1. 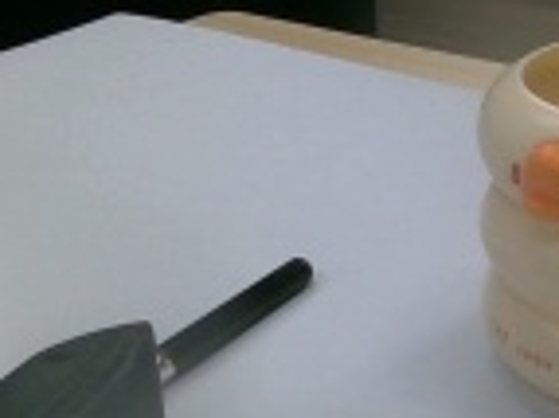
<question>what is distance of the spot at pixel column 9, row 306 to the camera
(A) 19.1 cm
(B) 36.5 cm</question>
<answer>(B)</answer>
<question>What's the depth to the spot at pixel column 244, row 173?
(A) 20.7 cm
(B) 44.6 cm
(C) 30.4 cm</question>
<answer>(B)</answer>
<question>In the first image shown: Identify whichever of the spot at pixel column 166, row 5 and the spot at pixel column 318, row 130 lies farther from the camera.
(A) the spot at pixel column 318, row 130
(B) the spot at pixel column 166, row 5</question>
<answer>(B)</answer>
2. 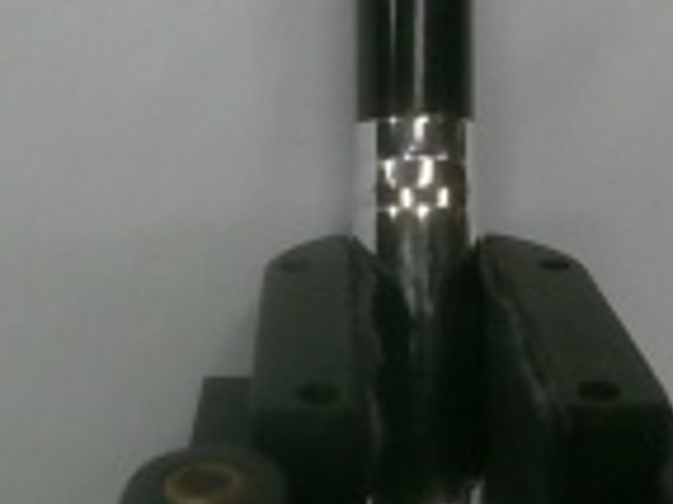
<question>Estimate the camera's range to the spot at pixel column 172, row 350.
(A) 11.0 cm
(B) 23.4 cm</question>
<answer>(A)</answer>
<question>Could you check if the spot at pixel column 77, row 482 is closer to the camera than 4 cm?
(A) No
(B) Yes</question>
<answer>(A)</answer>
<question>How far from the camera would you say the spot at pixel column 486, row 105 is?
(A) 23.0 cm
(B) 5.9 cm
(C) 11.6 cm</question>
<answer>(C)</answer>
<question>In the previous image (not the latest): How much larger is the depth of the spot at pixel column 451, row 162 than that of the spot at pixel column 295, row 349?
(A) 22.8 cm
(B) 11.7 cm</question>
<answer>(B)</answer>
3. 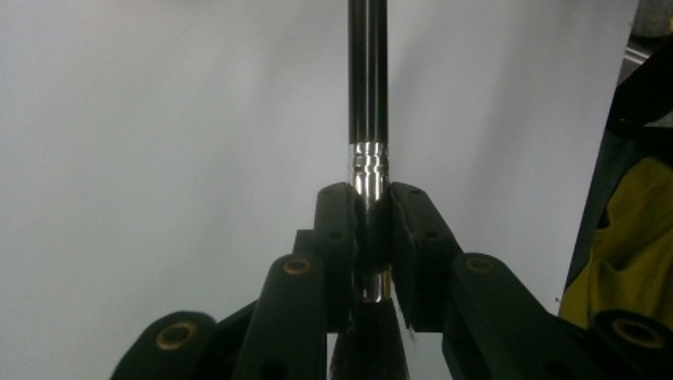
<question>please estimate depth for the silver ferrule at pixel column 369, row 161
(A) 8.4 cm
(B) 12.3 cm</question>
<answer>(A)</answer>
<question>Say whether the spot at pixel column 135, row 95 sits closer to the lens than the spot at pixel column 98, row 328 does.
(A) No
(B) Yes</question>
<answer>(A)</answer>
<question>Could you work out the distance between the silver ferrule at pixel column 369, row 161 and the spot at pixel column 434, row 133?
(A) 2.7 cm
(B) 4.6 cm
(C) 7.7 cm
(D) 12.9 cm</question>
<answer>(D)</answer>
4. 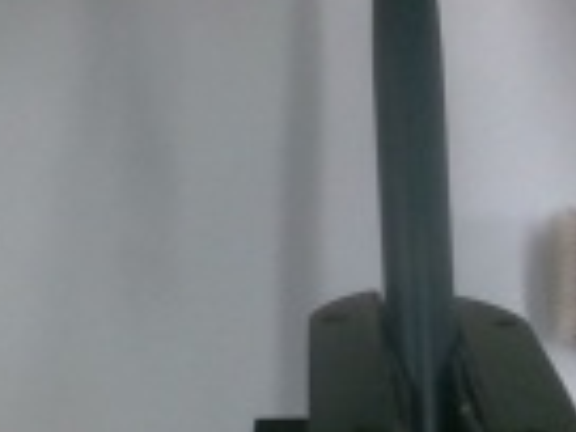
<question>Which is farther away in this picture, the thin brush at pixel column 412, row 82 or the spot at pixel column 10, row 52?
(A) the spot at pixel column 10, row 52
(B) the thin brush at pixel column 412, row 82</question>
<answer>(A)</answer>
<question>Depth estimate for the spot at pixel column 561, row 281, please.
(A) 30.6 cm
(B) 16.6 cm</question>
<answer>(B)</answer>
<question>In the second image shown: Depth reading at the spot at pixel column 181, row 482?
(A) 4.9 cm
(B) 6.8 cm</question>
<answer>(B)</answer>
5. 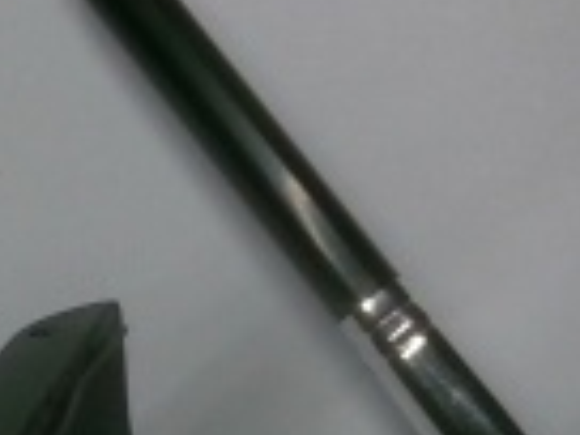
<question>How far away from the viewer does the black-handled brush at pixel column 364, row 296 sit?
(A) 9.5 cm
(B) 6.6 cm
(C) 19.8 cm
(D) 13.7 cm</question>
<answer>(D)</answer>
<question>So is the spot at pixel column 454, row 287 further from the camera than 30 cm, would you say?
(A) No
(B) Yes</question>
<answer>(A)</answer>
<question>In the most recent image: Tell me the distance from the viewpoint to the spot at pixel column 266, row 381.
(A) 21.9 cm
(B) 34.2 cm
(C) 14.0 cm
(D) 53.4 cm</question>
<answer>(C)</answer>
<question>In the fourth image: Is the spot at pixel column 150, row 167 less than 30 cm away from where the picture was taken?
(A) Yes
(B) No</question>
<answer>(A)</answer>
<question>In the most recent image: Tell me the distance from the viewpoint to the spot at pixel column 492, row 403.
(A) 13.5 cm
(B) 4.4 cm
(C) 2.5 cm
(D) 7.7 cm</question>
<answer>(A)</answer>
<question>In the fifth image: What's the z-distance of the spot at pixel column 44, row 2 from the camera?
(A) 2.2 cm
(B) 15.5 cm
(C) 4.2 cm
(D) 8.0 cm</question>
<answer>(B)</answer>
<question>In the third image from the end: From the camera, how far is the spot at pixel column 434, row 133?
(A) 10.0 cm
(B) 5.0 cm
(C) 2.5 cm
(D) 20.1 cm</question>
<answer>(D)</answer>
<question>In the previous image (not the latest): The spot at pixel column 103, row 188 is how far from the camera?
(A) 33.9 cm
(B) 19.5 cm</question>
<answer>(B)</answer>
